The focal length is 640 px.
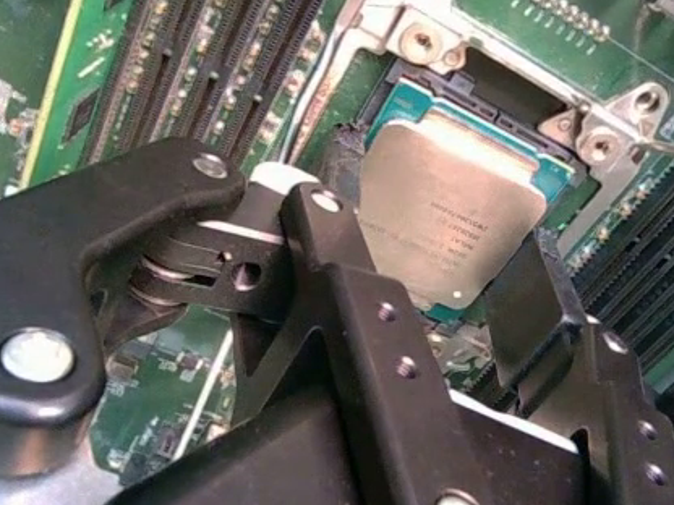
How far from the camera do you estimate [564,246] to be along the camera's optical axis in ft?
0.517

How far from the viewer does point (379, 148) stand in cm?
13.9

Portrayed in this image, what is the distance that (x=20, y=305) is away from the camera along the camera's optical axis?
6.6cm

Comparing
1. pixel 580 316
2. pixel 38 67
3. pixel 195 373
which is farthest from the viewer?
pixel 195 373

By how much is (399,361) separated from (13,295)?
0.139ft

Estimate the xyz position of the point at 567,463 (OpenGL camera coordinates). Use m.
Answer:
(0.032, -0.029, -0.086)

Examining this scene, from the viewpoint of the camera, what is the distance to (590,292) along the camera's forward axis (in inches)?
6.47

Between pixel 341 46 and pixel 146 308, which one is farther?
pixel 341 46

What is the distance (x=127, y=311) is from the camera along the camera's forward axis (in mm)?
104

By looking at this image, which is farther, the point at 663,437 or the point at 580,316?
the point at 580,316

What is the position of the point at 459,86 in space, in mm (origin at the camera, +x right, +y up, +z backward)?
(26, 36, -136)

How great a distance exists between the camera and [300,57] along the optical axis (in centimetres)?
13.7

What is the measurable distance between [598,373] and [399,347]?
1.73 inches

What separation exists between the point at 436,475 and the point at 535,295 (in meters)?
0.076

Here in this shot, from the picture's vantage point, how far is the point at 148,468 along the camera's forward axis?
220 millimetres

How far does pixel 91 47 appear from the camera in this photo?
118 mm

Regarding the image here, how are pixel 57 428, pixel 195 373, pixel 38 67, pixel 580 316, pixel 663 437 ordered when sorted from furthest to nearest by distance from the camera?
pixel 195 373 → pixel 38 67 → pixel 580 316 → pixel 663 437 → pixel 57 428

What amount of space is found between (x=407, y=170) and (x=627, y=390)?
0.066 metres

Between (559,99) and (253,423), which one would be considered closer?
(253,423)

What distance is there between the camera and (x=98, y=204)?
86 millimetres

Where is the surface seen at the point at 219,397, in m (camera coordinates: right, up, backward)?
(-0.036, -0.044, -0.200)

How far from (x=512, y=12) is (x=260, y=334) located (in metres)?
0.082

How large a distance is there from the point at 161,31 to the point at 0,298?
0.274 ft
